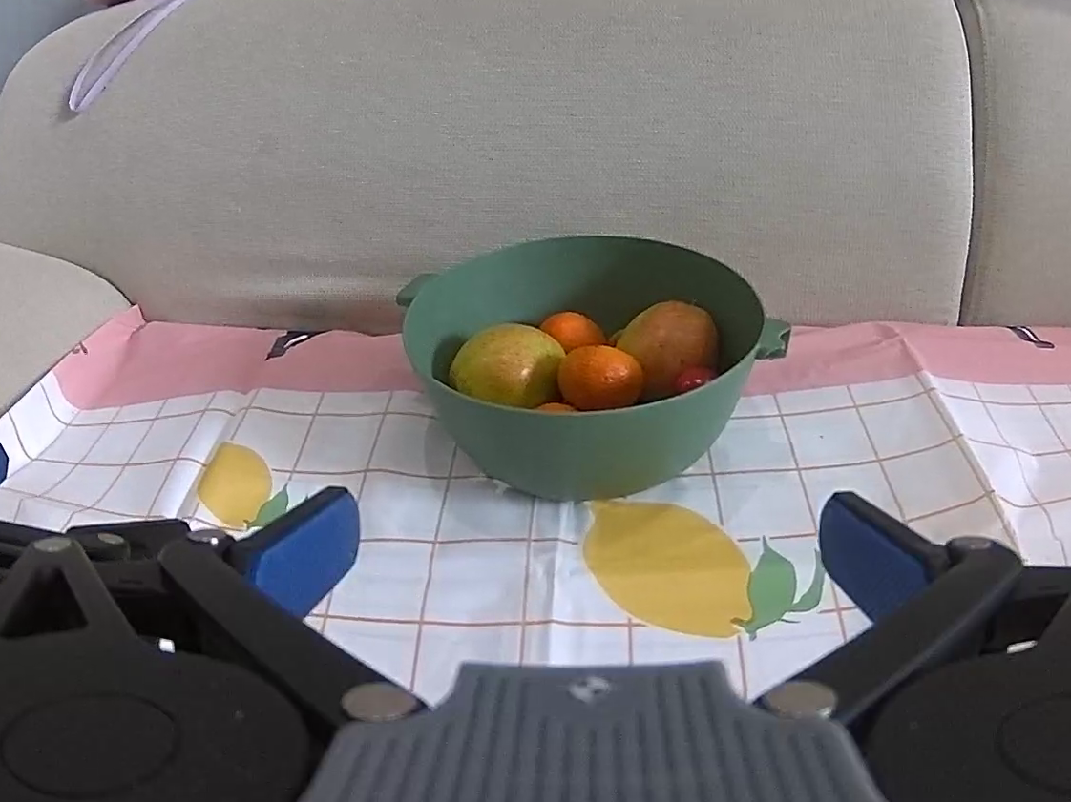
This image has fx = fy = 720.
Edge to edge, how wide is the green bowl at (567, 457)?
18.1 cm wide.
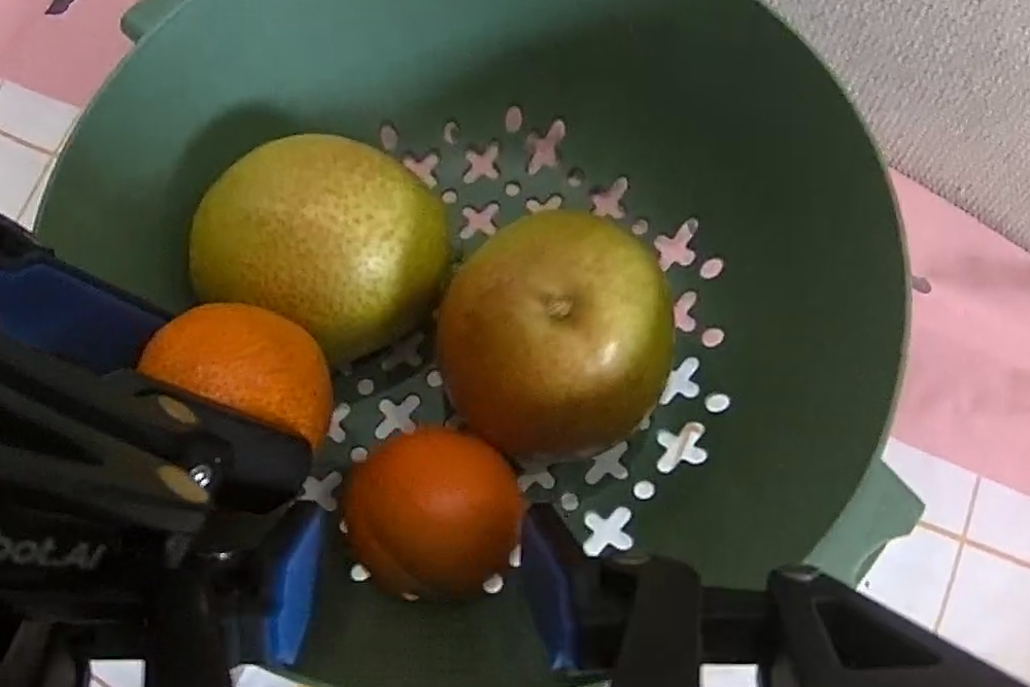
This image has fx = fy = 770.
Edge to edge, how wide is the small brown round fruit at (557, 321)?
5.4 cm wide.
